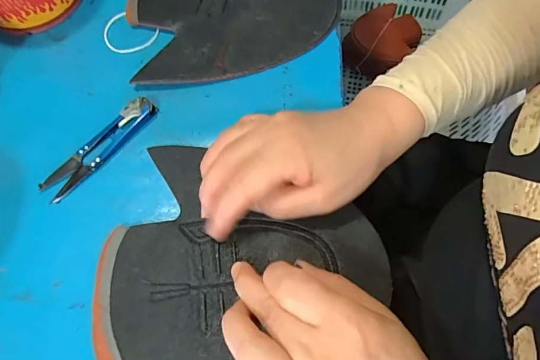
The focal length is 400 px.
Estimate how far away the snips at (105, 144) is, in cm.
31.1
